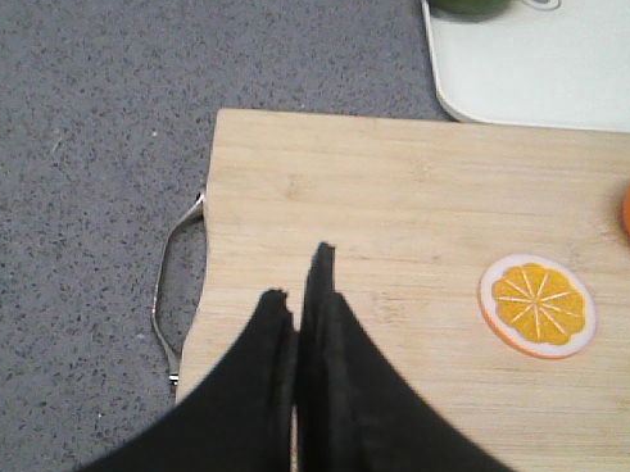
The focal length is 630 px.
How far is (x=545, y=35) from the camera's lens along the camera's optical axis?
0.491 m

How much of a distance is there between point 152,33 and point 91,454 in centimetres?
29.5

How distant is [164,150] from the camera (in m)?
0.380

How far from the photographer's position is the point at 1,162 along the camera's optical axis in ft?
1.188

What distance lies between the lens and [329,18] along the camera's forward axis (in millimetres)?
479

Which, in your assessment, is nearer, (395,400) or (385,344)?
(395,400)

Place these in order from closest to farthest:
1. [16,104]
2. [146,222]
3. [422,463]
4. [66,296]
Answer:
[422,463] → [66,296] → [146,222] → [16,104]

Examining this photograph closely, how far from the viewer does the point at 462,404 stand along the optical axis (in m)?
0.289

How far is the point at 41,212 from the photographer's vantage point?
344 millimetres

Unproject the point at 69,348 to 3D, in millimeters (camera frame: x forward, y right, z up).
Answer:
(300, -115, -52)

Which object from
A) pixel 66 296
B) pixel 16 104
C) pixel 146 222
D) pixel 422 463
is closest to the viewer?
pixel 422 463

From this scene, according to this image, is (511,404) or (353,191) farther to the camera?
(353,191)

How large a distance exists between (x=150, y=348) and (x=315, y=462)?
22.6cm

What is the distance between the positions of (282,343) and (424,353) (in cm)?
20.6

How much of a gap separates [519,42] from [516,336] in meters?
0.268

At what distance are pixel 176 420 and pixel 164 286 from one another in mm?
256

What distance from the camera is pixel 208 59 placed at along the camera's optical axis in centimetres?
43.5

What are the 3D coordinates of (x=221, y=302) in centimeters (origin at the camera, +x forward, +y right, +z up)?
(30.6, -4.5, -3.2)

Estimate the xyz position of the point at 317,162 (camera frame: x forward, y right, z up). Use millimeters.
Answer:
(366, 2, 43)

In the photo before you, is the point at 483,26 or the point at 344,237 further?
the point at 483,26

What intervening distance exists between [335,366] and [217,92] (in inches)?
13.77

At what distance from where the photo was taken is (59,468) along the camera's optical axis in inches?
10.61

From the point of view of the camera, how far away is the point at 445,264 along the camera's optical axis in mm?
333
